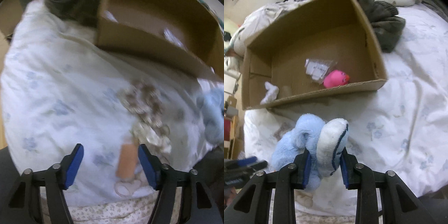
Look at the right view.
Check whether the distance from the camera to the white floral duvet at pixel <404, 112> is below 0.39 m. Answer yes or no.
Yes
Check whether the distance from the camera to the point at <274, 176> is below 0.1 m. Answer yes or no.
Yes
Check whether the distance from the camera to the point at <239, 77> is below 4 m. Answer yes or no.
Yes
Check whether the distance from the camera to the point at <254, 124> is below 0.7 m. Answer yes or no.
Yes
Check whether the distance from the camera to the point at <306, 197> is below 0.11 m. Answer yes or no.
No
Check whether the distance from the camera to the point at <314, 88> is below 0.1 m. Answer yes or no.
No
